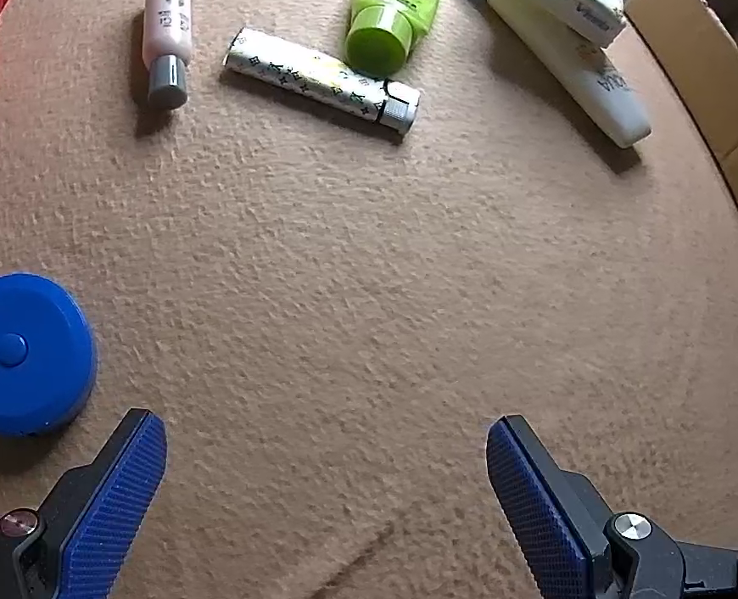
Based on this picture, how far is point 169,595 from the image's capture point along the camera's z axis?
133 millimetres

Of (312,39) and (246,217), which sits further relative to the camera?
(312,39)

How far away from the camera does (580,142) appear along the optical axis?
9.92 inches

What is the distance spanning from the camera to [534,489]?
9.1 cm

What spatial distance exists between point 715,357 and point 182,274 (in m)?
0.262

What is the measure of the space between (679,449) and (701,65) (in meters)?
0.246

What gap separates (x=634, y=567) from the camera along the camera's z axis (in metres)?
0.067

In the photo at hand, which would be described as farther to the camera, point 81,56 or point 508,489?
point 81,56

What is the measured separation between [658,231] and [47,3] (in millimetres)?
334

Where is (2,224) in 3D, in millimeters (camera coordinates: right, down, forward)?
(-131, -26, 153)

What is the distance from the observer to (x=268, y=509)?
0.153 metres

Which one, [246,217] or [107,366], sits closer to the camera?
[107,366]

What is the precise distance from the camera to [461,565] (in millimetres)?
165

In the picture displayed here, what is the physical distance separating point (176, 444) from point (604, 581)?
127mm

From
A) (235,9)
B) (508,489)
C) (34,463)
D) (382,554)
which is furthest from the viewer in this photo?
(235,9)

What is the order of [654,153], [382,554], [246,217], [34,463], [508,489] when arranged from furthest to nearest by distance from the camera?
[654,153] > [246,217] > [382,554] > [34,463] > [508,489]

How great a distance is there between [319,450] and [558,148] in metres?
0.186

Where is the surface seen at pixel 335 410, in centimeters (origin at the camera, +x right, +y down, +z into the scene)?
(-1.1, 3.7, 17.0)

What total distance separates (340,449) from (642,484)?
0.138m

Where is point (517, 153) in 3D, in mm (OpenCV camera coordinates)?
(71, -68, 234)

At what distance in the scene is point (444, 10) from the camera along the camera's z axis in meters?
0.257

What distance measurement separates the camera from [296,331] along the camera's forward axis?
0.175 meters

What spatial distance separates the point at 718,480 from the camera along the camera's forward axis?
213 millimetres
